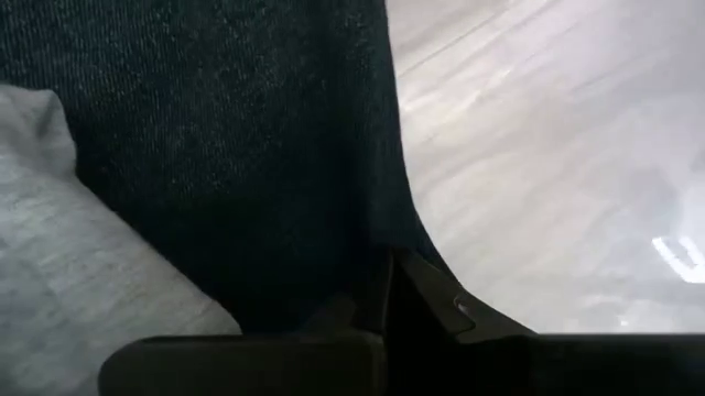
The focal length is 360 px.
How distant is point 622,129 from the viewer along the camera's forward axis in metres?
0.168

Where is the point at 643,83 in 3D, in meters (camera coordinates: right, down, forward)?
(0.142, -0.059, 0.174)

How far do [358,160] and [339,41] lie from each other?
0.041 m

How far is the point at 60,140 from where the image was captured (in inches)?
4.06

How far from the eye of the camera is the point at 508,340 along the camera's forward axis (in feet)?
0.127

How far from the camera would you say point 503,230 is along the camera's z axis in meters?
0.148

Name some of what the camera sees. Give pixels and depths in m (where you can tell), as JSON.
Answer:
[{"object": "trousers", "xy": [275, 187], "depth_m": 0.123}, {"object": "grey cloth", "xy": [88, 264]}]

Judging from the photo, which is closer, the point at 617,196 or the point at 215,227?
the point at 215,227

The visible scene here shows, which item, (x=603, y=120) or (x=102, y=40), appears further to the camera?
(x=603, y=120)

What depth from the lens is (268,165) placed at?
0.122 metres

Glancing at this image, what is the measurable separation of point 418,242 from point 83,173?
11.1 centimetres

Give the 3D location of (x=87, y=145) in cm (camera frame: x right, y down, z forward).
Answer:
(-8.1, -1.7, 10.7)

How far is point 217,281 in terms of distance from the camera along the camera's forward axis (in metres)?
0.120

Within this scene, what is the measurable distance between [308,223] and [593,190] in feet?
0.427

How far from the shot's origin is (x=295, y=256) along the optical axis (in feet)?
0.410

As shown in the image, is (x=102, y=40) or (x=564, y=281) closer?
(x=102, y=40)

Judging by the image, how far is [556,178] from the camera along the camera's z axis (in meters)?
0.157

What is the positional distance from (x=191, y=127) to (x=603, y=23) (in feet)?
0.634
